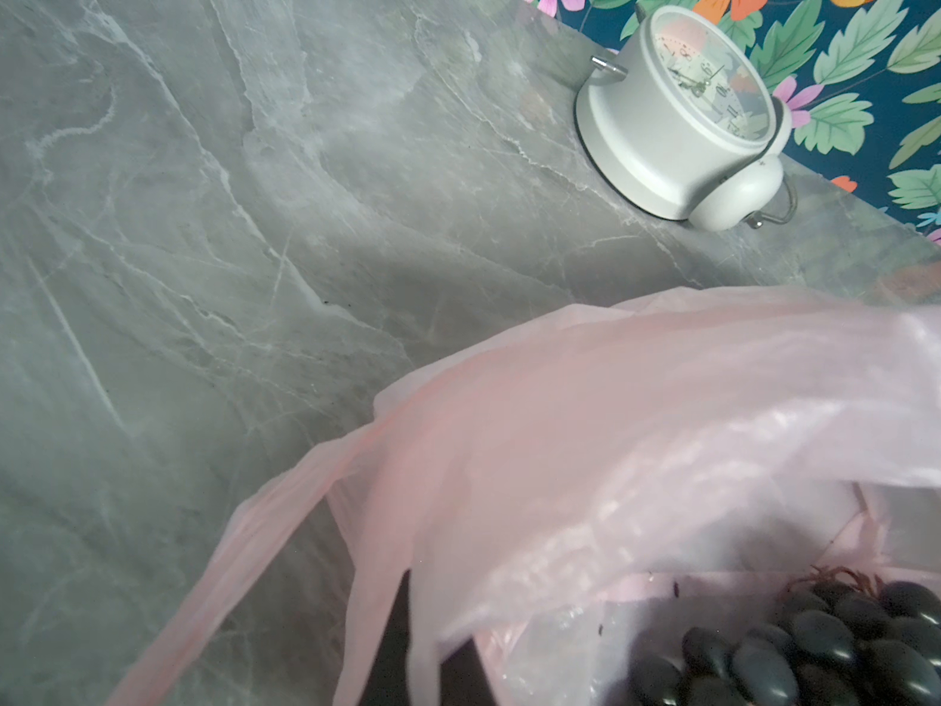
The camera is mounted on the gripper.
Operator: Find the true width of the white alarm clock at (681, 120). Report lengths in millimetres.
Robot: 129mm
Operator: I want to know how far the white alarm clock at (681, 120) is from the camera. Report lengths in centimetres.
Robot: 22cm
